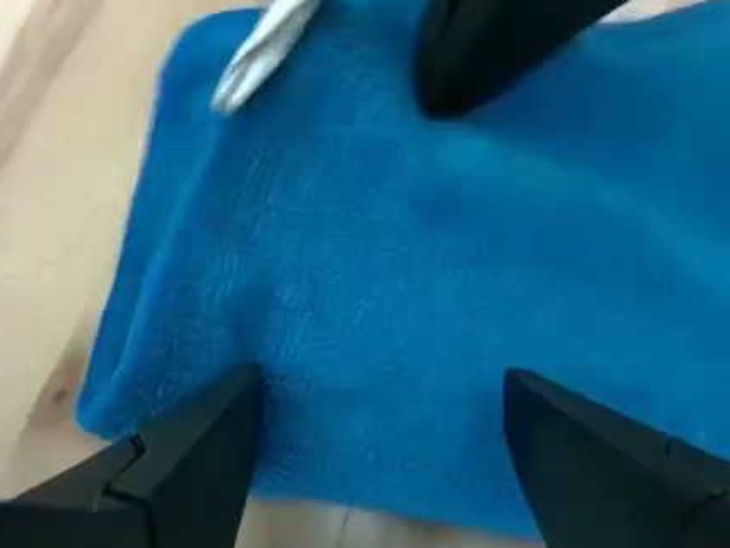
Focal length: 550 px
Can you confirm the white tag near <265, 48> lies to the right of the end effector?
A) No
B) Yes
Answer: A
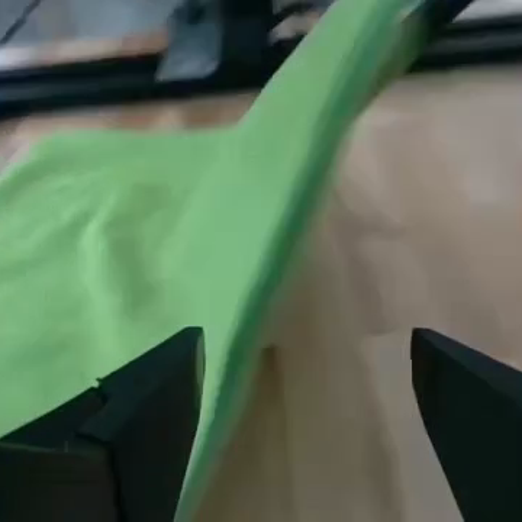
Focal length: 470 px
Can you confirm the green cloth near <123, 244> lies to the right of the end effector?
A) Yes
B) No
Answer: B
